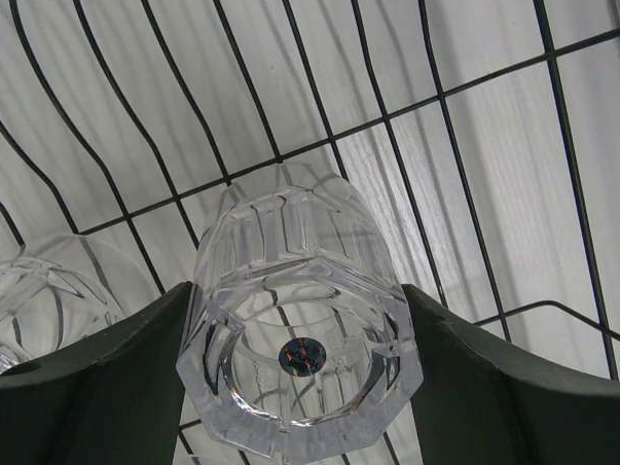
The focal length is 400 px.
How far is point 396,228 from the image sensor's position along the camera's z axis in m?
0.21

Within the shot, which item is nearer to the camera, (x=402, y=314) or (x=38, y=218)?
(x=402, y=314)

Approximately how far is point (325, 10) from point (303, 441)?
181mm

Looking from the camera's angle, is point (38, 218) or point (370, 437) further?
point (38, 218)

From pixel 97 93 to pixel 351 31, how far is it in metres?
0.13

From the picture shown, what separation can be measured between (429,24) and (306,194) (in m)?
0.11

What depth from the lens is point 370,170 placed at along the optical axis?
0.681 feet

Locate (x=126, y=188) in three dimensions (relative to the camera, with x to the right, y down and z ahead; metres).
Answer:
(-0.094, -0.022, 0.206)

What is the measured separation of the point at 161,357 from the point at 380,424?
0.07 metres

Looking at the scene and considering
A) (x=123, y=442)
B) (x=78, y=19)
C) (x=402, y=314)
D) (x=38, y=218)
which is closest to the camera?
(x=123, y=442)

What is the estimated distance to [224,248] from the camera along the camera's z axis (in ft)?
0.41

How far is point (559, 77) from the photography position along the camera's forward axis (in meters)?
0.20

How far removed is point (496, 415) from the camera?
6.8 cm

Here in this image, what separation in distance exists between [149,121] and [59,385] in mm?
160

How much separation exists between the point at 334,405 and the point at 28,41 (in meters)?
0.21

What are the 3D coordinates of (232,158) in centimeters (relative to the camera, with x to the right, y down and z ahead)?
(-3.9, -3.7, 20.4)

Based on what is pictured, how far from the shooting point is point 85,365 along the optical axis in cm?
7.7

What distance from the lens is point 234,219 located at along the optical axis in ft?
0.45

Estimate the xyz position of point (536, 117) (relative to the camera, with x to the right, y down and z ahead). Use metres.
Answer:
(0.115, -0.058, 0.203)

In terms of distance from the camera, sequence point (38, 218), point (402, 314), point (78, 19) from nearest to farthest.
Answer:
point (402, 314)
point (78, 19)
point (38, 218)

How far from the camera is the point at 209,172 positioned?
20.5 centimetres

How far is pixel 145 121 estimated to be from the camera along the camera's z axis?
19.9cm

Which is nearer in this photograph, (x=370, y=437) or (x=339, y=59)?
(x=370, y=437)
